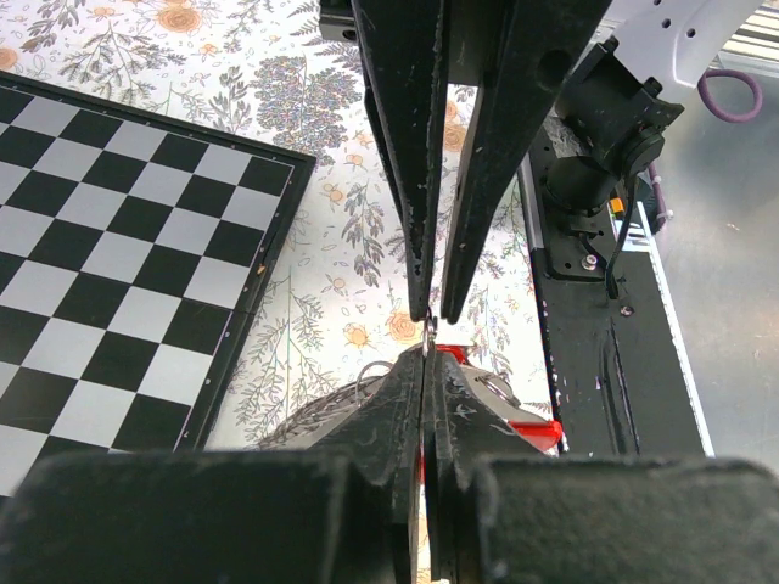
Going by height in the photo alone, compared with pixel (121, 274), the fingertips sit lower.
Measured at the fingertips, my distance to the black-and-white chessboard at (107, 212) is 34.8 cm.
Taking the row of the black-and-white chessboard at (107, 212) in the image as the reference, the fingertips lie below it.
